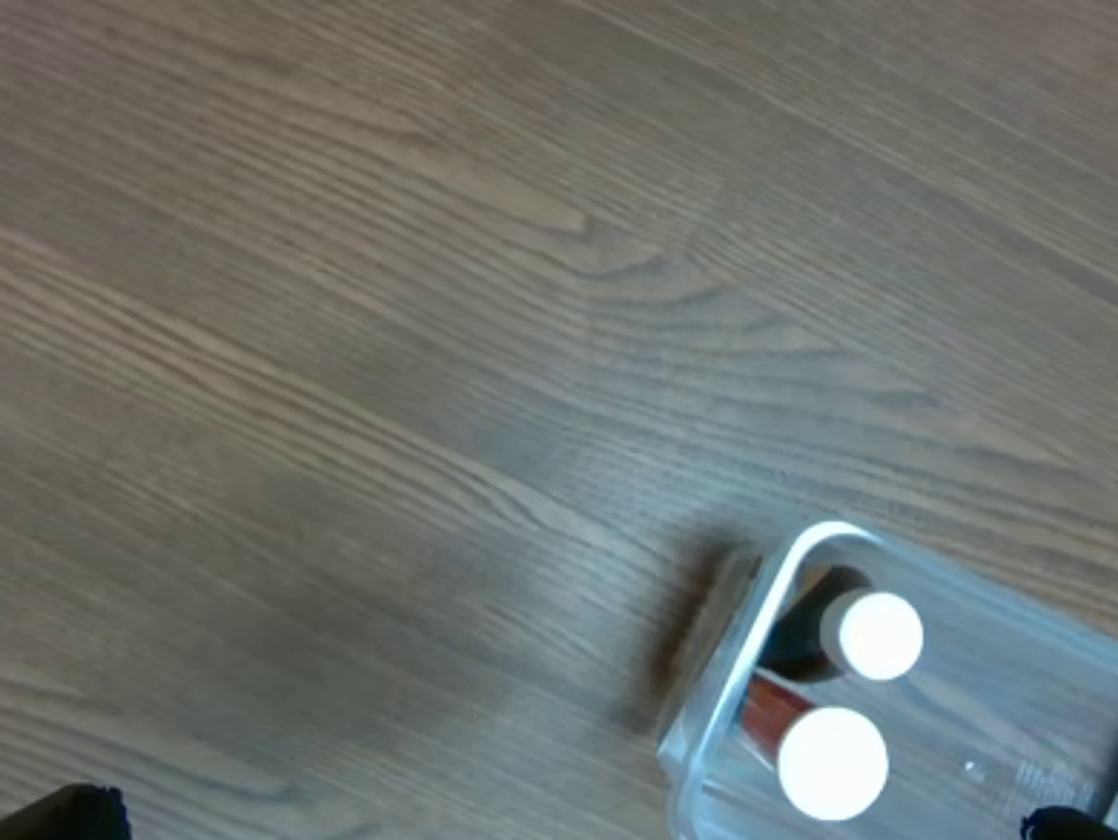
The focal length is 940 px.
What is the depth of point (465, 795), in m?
0.41
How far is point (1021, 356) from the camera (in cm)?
44.3
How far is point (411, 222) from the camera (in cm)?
41.1
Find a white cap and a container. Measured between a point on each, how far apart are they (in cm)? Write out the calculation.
White cap: pixel (835, 755), depth: about 28.3 cm
Container: pixel (1033, 715), depth: about 44.0 cm
Offset in the image plane: about 14.1 cm
Depth offset = 44.0 - 28.3 = 15.7 cm
Total distance = sqrt(offset in the image plane^2 + depth offset^2) = sqrt(14.1^2 + 15.7^2) = 21.1 cm
